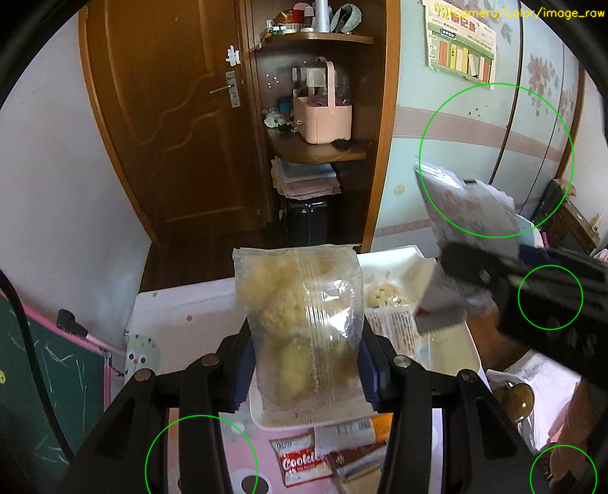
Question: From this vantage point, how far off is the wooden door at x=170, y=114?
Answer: 88.2 cm

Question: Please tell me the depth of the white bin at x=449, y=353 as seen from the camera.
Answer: 30.5 cm

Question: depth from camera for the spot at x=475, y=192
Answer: 10.9 cm

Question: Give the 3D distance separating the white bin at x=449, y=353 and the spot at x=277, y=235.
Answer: 130.7 cm

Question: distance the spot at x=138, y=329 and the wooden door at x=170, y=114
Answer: 106.1 cm

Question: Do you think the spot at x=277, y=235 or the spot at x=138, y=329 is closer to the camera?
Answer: The spot at x=138, y=329

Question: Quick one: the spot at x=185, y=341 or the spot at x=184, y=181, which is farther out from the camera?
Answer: The spot at x=184, y=181

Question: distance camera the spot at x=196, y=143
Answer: 104.7 cm

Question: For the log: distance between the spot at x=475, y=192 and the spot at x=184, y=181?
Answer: 140.3 cm

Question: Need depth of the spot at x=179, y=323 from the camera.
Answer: 39.8 cm

